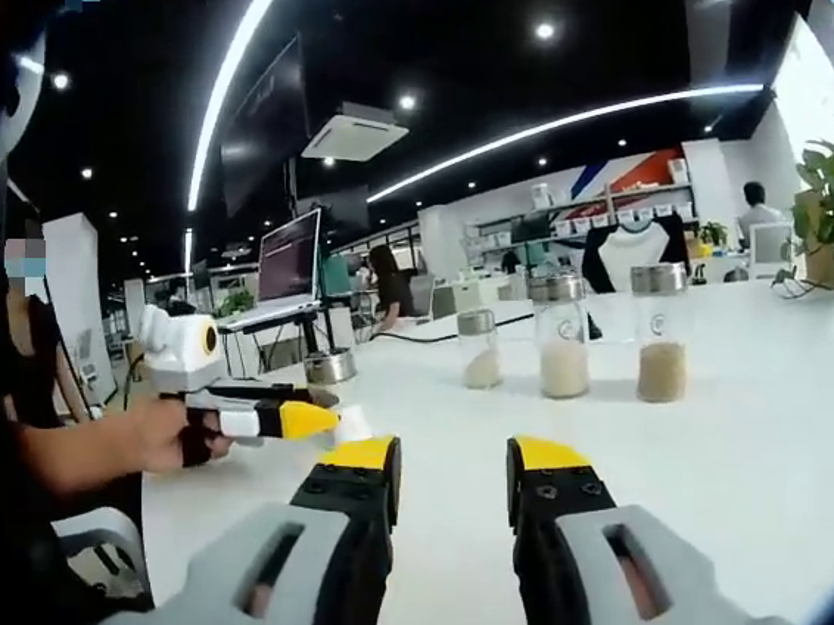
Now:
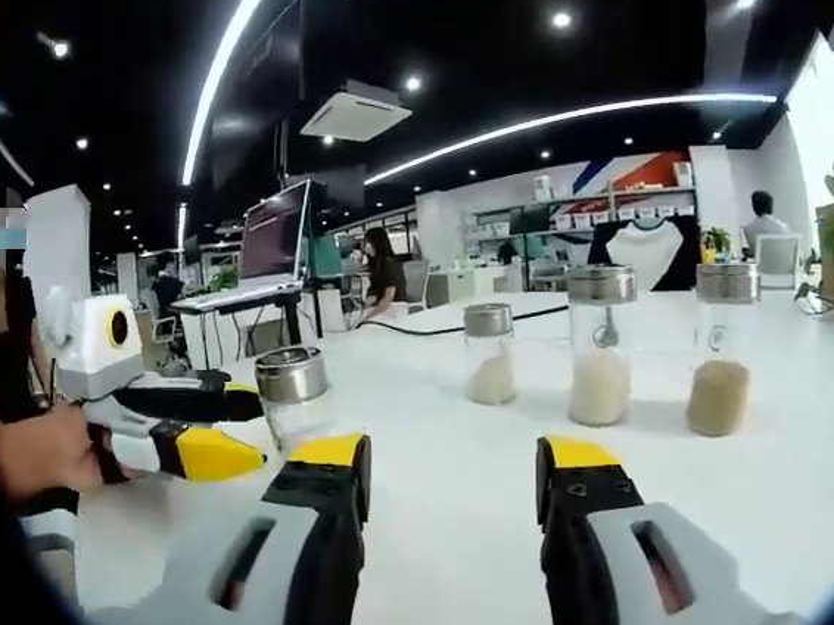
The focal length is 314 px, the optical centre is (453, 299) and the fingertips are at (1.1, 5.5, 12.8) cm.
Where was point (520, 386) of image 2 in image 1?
[504, 374]
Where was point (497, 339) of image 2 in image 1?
[484, 337]
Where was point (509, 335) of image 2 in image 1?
[493, 334]
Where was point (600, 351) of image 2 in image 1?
[563, 342]
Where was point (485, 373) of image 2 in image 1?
[476, 365]
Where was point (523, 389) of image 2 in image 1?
[507, 376]
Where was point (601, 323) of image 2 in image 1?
[564, 319]
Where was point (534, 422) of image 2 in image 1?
[515, 399]
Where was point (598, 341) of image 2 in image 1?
[563, 333]
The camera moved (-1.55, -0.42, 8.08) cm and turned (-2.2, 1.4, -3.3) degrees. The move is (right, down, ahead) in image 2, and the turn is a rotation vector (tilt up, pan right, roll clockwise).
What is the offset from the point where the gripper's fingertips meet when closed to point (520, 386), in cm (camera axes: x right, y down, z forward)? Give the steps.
In image 1: (504, 374)
Lens distortion: too large to triangulate
Estimated depth: about 31.5 cm
Right of the camera: about 7.1 cm
Down from the camera: about 9.2 cm
From the fingertips = (right, down, depth) - fingertips = (7.1, 9.2, 31.5) - (1.1, 5.5, 12.8) = (6.0, 3.7, 18.7) cm
Between the fingers? no
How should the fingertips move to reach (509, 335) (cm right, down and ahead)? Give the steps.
In image 1: (493, 334)
Lens distortion: small
Corrected for the turn = (493, 334) rotated by (2.2, -1.4, 3.3) degrees = (483, 324)
Disparity in x = 483 - 509 = -26 px
Pixels from centre = 483 - 453 = 30 px
Depth = (focal length * move right - pixels from centre * move ahead) / disparity = (314 * (-1.55) - 30 * 8.08) / (-26) = (-486.7 - 242.4) / (-26) = -729.1 / (-26) = 28.0 cm
Right of the camera = (x - centre x) * depth / focal length = (509 - 453) * 28.0 / 314 = 5.0 cm
Down from the camera = (y - centre y) * depth / focal length = (335 - 299) * 28.0 / 314 = 3.2 cm
From the fingertips = (right, down, depth) - fingertips = (5.0, 3.2, 28.0) - (1.1, 5.5, 12.8) = (3.9, -2.3, 15.2) cm
Between the fingers? no
